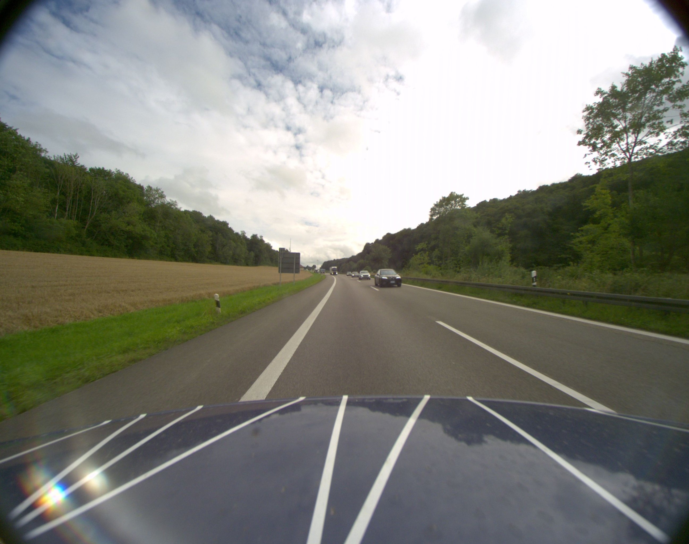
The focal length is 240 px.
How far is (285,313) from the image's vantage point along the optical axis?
10066 mm

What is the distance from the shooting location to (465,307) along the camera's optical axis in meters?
10.1

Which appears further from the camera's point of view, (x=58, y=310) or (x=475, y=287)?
(x=475, y=287)

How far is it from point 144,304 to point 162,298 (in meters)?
1.90

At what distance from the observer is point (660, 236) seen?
56.6 feet

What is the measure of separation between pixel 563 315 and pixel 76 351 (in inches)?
527

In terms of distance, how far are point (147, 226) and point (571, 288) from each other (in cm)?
9677

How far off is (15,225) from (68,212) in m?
14.2

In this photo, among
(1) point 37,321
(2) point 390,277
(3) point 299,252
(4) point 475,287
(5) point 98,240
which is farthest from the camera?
(5) point 98,240

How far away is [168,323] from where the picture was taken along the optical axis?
315 inches

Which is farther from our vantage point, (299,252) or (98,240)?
(98,240)

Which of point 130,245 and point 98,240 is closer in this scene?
point 98,240

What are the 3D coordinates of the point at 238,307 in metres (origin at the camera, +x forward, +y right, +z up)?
(10.25, -4.53, -1.38)

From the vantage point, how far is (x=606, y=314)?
7.25 meters

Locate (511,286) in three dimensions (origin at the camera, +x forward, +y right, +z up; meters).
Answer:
(12.58, 8.58, -0.62)

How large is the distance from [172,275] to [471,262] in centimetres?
4247

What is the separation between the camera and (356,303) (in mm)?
12364

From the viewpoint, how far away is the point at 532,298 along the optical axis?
10.1 metres

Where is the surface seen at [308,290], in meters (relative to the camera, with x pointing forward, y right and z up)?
(21.99, -3.42, -1.46)

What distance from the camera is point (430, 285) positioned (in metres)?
20.4

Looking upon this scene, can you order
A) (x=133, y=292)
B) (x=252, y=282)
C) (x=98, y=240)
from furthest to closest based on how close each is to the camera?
(x=98, y=240)
(x=252, y=282)
(x=133, y=292)

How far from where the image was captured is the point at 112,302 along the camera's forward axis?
36.5 ft

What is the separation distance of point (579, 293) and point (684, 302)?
9.62 ft
